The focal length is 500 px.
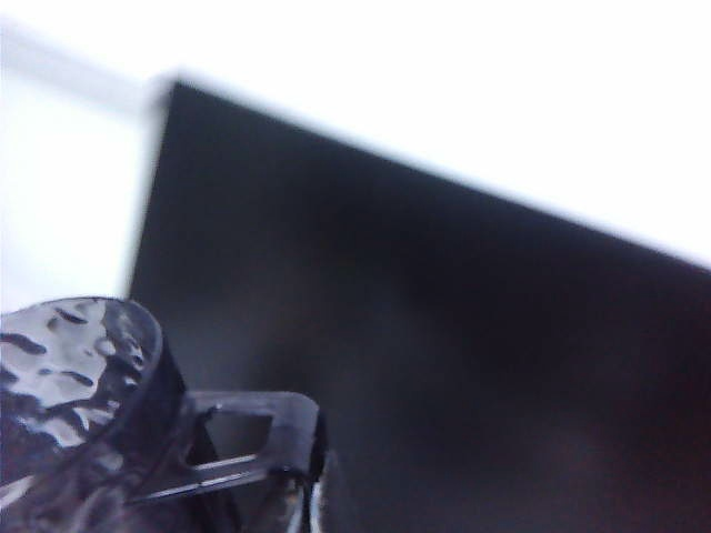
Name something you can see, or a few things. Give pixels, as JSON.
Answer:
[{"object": "black cup", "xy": [72, 376]}]

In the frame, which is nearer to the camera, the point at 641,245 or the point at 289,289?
the point at 641,245

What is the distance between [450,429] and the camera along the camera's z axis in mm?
274

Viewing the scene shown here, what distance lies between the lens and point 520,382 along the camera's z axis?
0.252 metres

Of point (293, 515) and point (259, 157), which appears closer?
point (293, 515)

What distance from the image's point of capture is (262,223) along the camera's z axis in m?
0.293

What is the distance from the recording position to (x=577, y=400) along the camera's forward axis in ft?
0.797

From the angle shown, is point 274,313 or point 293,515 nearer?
point 293,515

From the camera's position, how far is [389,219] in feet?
0.853

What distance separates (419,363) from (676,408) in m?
0.119

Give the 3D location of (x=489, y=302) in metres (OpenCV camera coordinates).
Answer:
(0.063, 0.019, 0.249)

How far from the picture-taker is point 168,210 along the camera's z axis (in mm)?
319

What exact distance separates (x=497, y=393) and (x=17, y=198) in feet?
1.447

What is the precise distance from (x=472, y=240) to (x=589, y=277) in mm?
54

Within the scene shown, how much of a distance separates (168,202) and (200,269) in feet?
0.152

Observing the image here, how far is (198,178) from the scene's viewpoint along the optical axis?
30.5cm

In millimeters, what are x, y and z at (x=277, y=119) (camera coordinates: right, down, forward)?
(-46, -79, 275)

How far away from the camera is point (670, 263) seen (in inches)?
8.44
